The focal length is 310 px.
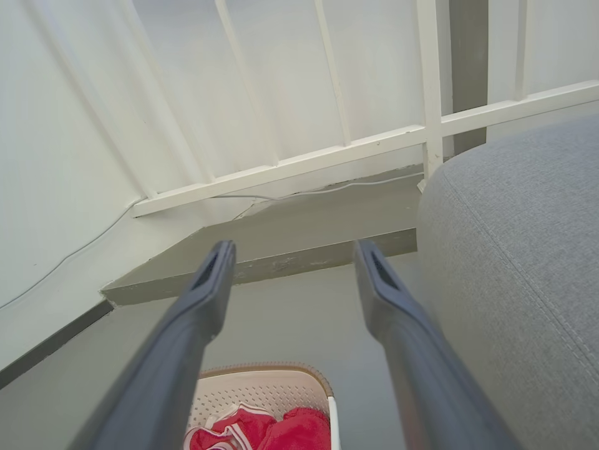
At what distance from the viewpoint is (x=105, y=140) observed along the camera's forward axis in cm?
78.7

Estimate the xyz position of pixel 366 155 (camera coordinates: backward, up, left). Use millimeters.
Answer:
(-772, 173, -168)

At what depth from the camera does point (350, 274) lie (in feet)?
2.483

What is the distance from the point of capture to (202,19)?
815 mm

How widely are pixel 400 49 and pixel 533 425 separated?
899 millimetres

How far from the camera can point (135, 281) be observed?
2.861 ft

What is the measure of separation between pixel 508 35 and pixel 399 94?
0.286 metres

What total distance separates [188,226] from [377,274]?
3.301 feet

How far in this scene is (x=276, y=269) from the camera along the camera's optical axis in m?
0.807

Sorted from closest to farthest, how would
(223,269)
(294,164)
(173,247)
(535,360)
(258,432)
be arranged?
(223,269) → (535,360) → (258,432) → (294,164) → (173,247)

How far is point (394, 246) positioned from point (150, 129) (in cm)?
74.6

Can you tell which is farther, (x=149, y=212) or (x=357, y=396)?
(x=149, y=212)

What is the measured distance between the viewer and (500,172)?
357 mm

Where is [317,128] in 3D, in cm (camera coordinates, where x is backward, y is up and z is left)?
(-97.8, 30.9, -5.8)

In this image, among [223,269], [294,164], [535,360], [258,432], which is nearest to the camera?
[223,269]

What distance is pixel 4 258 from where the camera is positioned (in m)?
0.701

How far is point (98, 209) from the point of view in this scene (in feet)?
2.687

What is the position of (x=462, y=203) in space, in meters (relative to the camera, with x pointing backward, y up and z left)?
(-0.366, 0.025, -0.192)

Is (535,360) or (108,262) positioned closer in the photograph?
(535,360)

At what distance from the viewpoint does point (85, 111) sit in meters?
0.741

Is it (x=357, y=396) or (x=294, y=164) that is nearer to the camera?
(x=357, y=396)

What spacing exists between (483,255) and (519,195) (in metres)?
0.074

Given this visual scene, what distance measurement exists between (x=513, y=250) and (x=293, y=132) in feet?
2.643
